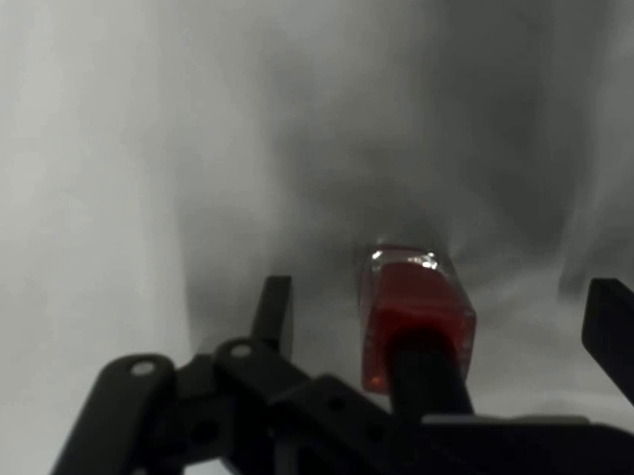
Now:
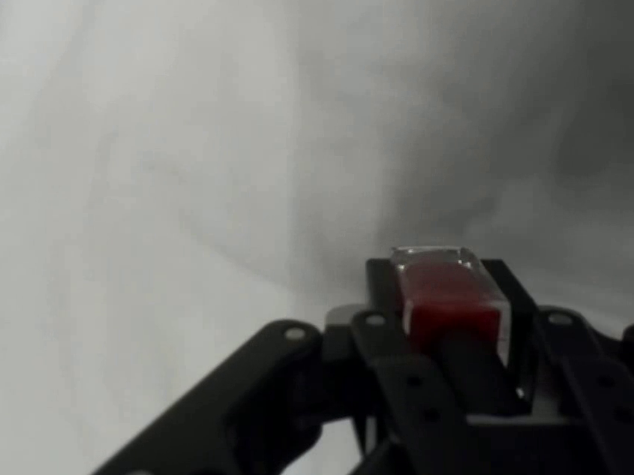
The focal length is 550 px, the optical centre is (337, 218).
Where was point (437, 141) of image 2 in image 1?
[457, 236]
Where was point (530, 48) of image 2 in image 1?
[560, 120]
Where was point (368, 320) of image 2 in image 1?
on the gripper
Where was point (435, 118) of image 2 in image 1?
[453, 211]
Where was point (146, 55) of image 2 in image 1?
[78, 169]
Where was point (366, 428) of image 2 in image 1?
on the gripper
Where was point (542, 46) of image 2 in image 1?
[573, 117]
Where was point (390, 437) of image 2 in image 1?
on the gripper
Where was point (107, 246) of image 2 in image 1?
[49, 404]
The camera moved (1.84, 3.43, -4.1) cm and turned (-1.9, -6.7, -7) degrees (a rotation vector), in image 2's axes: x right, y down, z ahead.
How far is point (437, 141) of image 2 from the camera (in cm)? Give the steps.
Match in image 1: (457, 236)
Lens distortion: small
With the camera's turn undone = (457, 236) rotated by (1.9, 6.7, 7) degrees = (524, 237)
Shift in y = 237 - 141 = 96 px
Pixels from centre = 237 - 218 = 19 px
Depth = (focal length * move down - pixels from centre * move ahead) / shift = (550 * 3.43 - 19 * (-4.1)) / 96 = (1886.5 - (-77.9)) / 96 = 1964.4 / 96 = 20.5 cm
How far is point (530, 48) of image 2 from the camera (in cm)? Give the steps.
Match in image 1: (560, 120)
Lens distortion: small
With the camera's turn undone = (560, 120) rotated by (1.9, 6.7, 7) degrees = (653, 129)
Shift in x = 653 - 530 = 123 px
Pixels from centre = 653 - 337 = 316 px
Depth = (focal length * move right - pixels from centre * move ahead) / shift = (550 * 1.84 - 316 * (-4.1)) / 123 = (1012 - (-1295.6)) / 123 = 2307.6 / 123 = 18.8 cm
